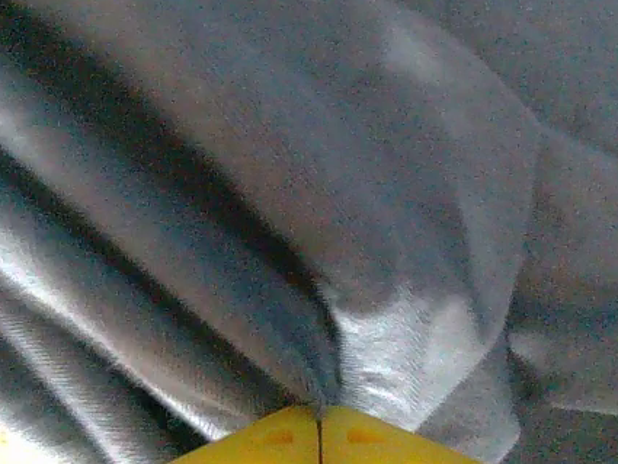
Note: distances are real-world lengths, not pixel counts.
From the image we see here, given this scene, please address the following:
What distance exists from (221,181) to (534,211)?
8.8 centimetres

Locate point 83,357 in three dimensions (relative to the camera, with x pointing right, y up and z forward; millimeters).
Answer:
(-51, -28, 129)

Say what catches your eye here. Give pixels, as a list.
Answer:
- shirt [282,89]

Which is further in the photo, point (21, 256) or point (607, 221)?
point (607, 221)

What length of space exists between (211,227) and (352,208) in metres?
0.027

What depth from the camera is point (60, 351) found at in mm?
129

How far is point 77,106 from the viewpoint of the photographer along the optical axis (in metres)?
0.111

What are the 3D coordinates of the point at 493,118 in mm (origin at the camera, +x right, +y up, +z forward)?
(44, 27, 135)

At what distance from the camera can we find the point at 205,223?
0.110 metres

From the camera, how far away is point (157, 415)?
0.133m

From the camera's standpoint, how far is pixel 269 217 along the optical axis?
0.357 feet

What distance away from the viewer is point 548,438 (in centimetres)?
15.6

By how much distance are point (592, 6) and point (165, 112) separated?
0.479 ft

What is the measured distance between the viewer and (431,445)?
0.076 m

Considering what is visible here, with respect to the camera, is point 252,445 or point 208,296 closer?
point 252,445

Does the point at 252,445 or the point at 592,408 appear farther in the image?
the point at 592,408

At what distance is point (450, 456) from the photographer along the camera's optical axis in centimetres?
7.3
